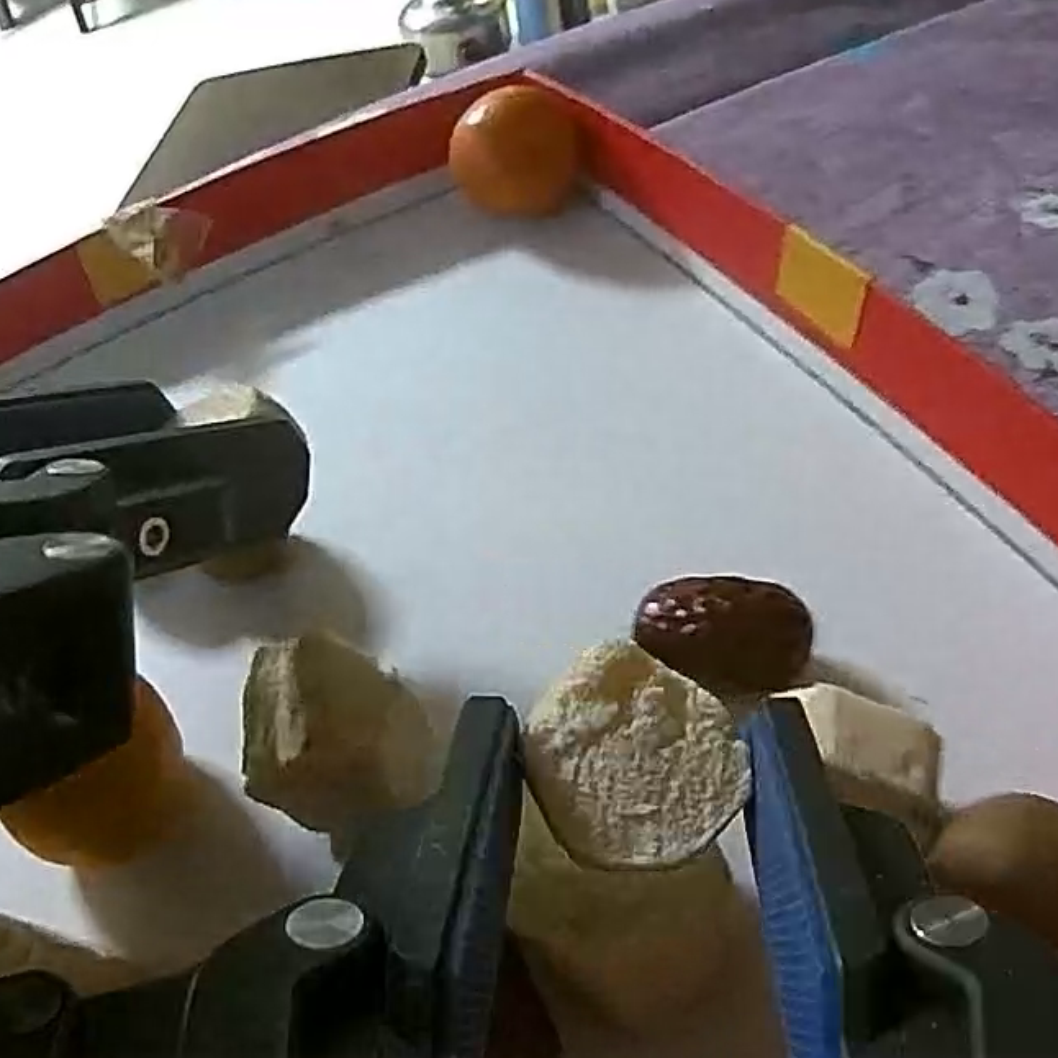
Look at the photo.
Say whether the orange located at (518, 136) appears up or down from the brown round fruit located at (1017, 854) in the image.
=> up
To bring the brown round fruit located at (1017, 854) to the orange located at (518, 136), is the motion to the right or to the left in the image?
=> left
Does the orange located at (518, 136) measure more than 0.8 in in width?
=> Yes.
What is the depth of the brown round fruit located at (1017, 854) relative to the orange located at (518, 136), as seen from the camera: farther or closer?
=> closer
